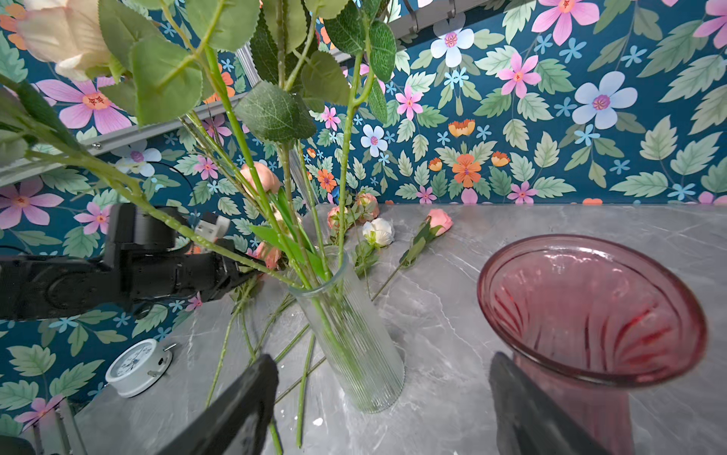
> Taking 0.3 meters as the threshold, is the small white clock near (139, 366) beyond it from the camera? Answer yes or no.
Yes.
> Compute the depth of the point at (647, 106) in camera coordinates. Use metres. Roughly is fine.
I'd say 0.43 meters.
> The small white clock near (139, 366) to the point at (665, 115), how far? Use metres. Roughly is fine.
Looks like 1.01 meters.
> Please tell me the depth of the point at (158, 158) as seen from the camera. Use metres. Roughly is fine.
Looks like 0.63 meters.
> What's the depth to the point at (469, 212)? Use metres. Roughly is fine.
Looks like 0.61 meters.
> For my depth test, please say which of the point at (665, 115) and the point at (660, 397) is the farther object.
Looks like the point at (665, 115).
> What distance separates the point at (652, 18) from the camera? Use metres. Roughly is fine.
The camera is 0.38 meters from the point at (652, 18).
